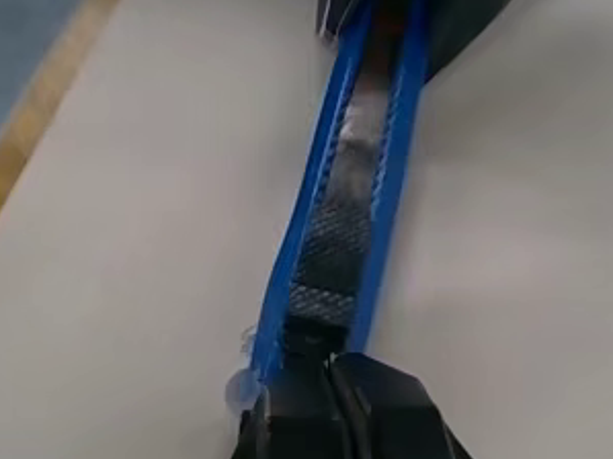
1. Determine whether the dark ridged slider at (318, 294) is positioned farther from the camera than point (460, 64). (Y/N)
N
